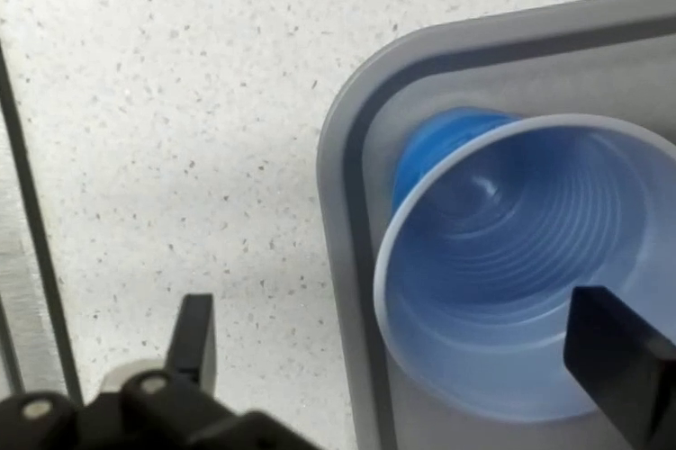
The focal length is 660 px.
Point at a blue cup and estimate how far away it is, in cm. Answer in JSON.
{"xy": [552, 203], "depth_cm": 26.9}
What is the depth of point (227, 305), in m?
0.32
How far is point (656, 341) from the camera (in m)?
0.13
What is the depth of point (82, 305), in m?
0.33
